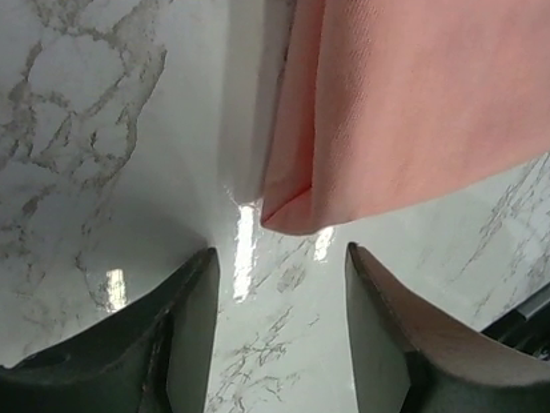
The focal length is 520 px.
How much more must the gripper move forward for its fingers to be level with the cloth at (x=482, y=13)?
a: 4 cm
b: 2 cm
c: 9 cm

a

L/R offset to the cloth from the tips?
a: 5 cm right
b: 5 cm left

a

